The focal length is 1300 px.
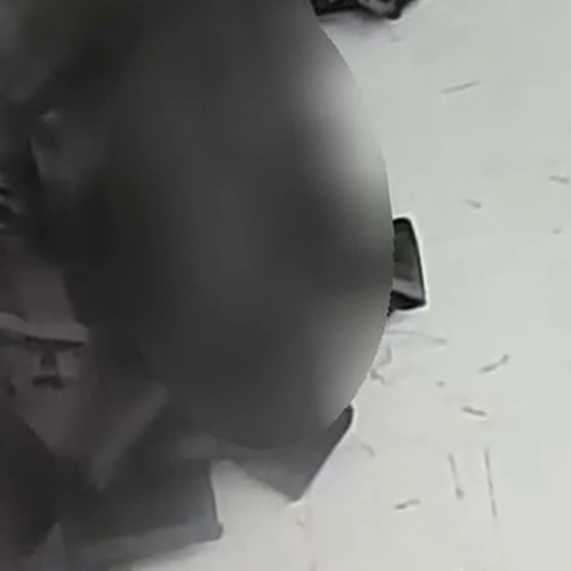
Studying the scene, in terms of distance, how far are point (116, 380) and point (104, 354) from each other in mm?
11

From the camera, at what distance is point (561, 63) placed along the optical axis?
585 millimetres

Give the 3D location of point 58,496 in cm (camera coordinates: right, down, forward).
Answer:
(-7.4, 6.9, 42.9)

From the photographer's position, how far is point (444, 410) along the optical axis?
1.537 ft

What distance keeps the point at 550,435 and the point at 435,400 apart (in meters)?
0.044

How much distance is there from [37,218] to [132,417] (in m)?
0.082

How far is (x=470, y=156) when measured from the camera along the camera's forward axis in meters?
0.550

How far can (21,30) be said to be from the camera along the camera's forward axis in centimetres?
52.8

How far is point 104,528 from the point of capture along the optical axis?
1.420 feet

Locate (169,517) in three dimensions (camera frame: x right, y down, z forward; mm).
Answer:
(-39, 79, 440)

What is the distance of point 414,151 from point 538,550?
191 mm

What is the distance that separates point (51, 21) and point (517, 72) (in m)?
0.205

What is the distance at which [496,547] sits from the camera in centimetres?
43.3

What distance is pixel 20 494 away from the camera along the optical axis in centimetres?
42.2

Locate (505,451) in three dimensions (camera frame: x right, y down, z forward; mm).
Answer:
(78, 59, 456)

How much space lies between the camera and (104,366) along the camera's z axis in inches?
18.06

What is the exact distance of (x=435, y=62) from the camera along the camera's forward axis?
0.588 metres

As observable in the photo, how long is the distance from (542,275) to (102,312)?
0.562ft
